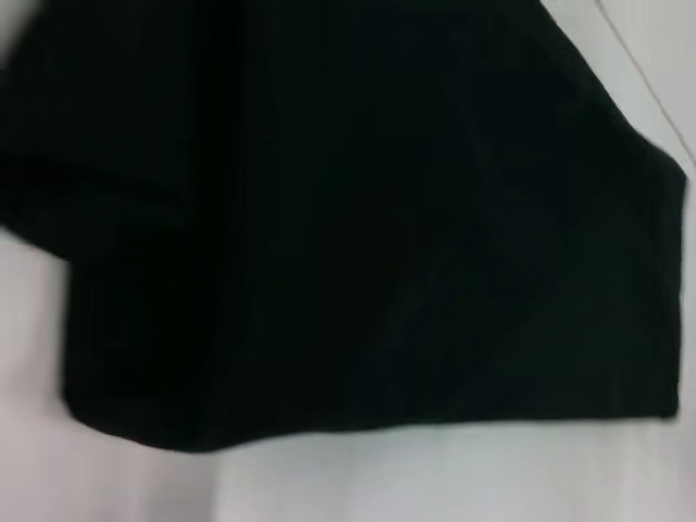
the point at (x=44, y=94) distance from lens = 0.153 m
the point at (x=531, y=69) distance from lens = 0.394 m
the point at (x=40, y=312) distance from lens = 0.159 m
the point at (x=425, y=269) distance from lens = 0.286 m
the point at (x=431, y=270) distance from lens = 0.291 m
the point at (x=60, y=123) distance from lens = 0.156 m
